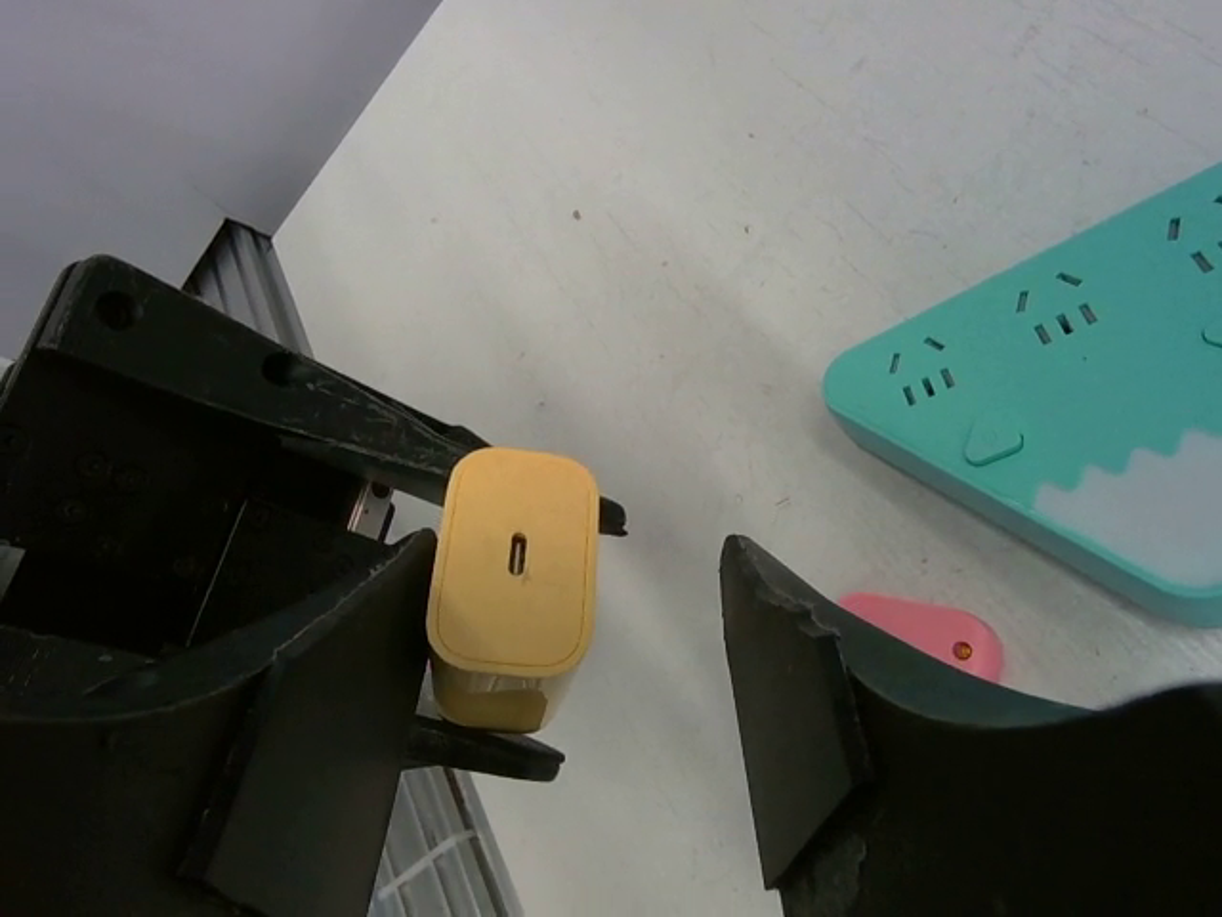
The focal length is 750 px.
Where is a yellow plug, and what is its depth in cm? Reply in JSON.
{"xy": [510, 600], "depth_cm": 12.6}
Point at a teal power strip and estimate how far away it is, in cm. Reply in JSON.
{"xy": [1051, 396], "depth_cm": 21.4}
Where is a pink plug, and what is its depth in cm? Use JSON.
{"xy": [944, 631], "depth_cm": 23.9}
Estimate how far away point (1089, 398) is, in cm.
20.7
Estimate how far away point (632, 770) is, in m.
0.312
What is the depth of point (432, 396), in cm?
44.1
